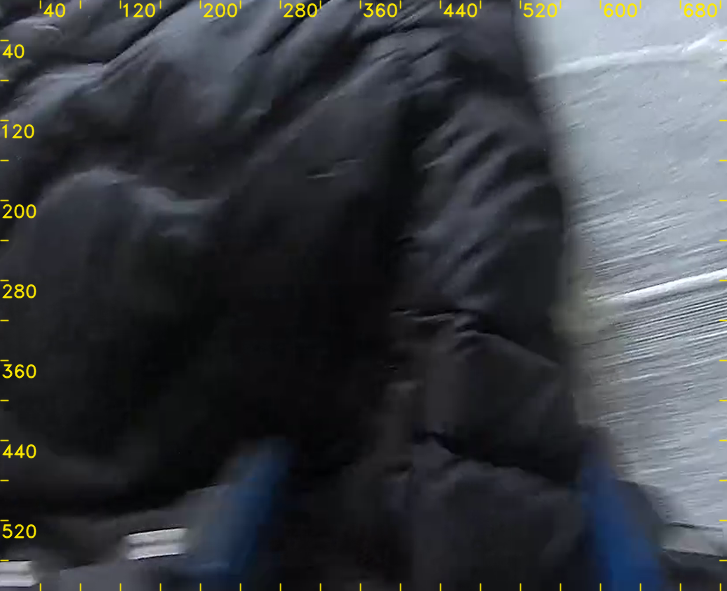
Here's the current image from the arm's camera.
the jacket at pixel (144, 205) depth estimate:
0.107 metres
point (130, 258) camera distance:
0.105 metres
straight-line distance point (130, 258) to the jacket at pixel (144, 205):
0.012 metres
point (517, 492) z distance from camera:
0.084 metres
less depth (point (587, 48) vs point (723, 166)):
Point (723, 166)
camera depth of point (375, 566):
0.096 metres
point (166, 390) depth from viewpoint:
0.108 metres
